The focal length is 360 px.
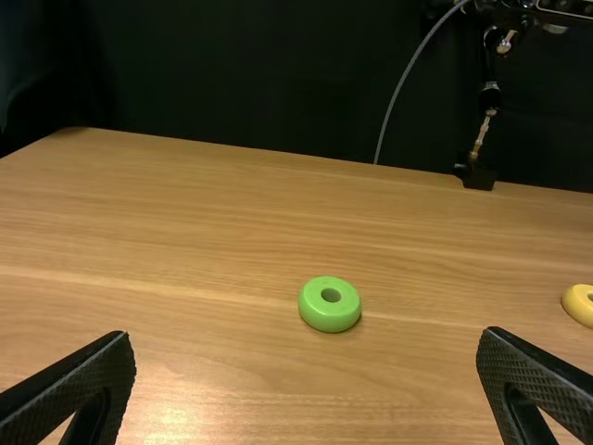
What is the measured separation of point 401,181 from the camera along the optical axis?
1.857 ft

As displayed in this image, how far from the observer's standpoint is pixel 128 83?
67.5cm

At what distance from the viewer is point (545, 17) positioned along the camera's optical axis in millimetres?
424

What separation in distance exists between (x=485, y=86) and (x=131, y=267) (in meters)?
0.569

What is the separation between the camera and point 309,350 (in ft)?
0.894

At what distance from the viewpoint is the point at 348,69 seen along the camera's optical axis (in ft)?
2.098

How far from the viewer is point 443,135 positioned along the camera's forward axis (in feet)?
2.253

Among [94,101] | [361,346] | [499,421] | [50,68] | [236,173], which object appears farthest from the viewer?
[94,101]

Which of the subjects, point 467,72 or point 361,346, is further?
point 467,72

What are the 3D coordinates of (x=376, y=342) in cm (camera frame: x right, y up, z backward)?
(6.1, -9.7, -28.7)

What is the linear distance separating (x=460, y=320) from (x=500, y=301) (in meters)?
0.060

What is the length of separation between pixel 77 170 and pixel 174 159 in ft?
0.411

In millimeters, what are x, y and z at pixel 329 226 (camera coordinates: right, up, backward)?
(35, -7, -427)

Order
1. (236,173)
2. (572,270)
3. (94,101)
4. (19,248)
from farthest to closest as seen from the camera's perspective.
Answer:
(94,101) > (236,173) > (572,270) > (19,248)

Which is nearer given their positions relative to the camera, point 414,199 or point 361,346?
point 361,346

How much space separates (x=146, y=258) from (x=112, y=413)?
0.289m

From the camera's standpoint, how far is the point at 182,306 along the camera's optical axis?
0.294 metres

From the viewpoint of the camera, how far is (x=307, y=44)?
0.623m

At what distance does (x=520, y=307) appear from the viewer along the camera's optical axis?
34.5 cm

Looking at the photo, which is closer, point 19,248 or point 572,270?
point 19,248

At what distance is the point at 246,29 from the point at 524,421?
67.3 cm

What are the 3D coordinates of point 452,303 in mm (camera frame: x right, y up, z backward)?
(143, -77, -337)

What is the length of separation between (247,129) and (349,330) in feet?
1.679
